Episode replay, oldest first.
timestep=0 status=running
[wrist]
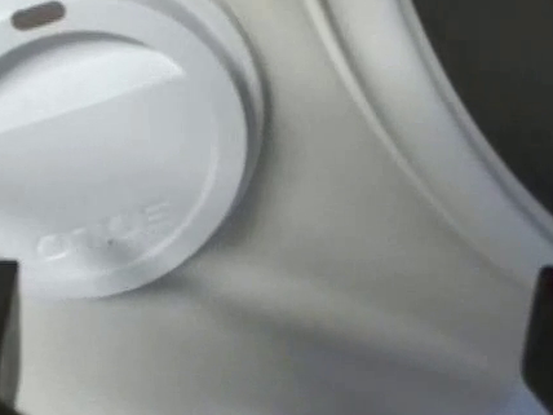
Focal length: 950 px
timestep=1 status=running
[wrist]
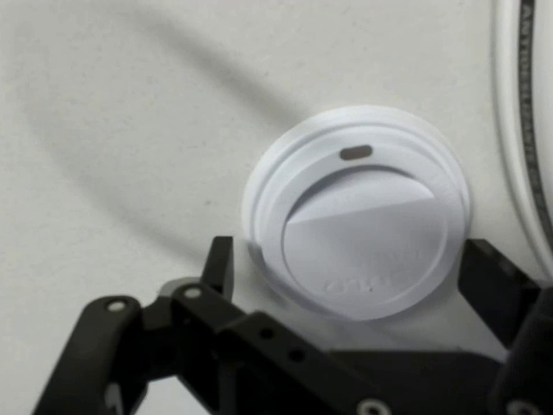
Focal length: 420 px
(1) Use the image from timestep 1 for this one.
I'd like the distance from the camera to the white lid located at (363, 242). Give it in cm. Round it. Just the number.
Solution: 17
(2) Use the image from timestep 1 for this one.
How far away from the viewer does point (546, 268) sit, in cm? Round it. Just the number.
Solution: 17
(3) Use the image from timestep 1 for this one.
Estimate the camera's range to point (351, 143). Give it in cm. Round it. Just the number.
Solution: 15
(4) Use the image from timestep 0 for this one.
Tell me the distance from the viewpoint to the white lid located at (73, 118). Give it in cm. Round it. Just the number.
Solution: 21
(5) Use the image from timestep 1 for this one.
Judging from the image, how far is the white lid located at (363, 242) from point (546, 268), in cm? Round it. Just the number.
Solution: 8
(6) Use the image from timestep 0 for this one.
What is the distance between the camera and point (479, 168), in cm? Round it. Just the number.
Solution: 22
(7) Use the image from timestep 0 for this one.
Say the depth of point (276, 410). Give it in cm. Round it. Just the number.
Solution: 28
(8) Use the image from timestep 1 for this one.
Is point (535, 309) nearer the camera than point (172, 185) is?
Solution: Yes
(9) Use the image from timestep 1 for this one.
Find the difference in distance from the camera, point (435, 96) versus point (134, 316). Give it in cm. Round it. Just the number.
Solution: 5
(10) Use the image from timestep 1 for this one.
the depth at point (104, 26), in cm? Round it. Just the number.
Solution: 14
